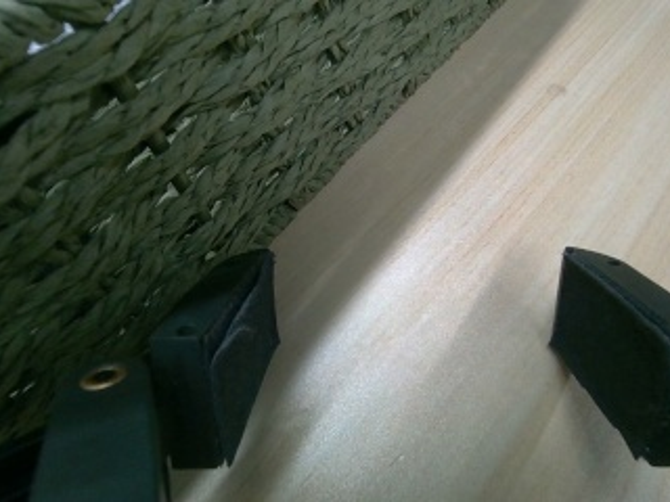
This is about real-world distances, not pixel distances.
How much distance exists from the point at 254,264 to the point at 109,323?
1.00 inches

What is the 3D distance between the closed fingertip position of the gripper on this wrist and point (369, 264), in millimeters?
11

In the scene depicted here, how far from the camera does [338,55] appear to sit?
102mm

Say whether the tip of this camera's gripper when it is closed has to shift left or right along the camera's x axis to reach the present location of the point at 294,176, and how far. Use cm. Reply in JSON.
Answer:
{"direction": "left", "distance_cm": 2.9}

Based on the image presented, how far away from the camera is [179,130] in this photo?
7.9 centimetres

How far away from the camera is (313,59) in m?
0.10

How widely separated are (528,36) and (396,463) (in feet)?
0.48

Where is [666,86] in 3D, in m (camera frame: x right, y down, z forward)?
(0.109, -0.054, 0.140)

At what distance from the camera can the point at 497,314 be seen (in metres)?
0.10

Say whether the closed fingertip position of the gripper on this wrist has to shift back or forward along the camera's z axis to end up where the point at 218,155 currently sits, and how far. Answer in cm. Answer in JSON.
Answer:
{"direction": "back", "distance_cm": 2.3}

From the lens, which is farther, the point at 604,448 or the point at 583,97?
the point at 583,97

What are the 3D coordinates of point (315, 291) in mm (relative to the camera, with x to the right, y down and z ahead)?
(-5, 10, 111)

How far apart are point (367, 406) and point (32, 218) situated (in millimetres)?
69

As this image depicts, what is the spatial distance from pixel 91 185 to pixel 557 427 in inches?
3.84

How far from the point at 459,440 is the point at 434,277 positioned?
0.04 m

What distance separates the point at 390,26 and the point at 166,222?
0.07 m

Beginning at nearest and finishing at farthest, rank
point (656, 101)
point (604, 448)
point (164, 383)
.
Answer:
point (164, 383), point (604, 448), point (656, 101)

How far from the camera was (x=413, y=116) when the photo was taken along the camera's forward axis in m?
0.14

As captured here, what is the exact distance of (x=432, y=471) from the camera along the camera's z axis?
0.09 m

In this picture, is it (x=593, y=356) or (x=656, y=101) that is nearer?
(x=593, y=356)

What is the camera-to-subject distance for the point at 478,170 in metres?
0.13

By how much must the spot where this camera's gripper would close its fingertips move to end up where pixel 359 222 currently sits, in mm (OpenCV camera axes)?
(-13, -15, 7)

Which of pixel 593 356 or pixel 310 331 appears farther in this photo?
pixel 310 331

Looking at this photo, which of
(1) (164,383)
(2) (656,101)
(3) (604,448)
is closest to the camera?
(1) (164,383)

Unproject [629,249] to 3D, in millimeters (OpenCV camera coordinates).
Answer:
(76, 0, 111)

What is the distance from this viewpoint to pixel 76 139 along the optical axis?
65mm

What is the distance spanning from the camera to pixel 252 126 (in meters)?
0.09
